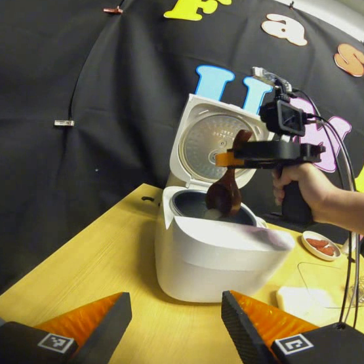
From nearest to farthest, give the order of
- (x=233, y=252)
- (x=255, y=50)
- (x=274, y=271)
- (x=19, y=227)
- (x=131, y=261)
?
(x=233, y=252) < (x=274, y=271) < (x=131, y=261) < (x=19, y=227) < (x=255, y=50)

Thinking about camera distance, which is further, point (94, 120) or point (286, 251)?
point (94, 120)

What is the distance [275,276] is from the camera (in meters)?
0.475

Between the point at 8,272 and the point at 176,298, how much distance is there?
783 mm

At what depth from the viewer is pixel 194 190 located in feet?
1.693

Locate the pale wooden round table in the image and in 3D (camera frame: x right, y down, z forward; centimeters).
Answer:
(81,261), at (-20.2, 17.8, 35.9)

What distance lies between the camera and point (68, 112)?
742mm

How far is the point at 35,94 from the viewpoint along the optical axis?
546 millimetres

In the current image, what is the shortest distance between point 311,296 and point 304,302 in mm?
45

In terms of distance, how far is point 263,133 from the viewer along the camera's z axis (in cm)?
48.8

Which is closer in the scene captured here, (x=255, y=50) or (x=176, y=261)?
(x=176, y=261)

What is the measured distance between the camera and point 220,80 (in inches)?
30.26

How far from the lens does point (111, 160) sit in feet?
2.903

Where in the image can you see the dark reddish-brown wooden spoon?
(227, 189)

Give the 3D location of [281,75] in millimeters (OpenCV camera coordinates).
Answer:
(424, -525, 708)

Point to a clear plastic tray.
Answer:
(331, 280)

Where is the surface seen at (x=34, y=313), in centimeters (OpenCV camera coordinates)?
(-22.8, 22.5, 19.9)

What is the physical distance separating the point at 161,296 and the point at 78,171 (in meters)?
0.725

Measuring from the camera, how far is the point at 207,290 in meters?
0.303

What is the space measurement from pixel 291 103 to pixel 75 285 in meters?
0.983
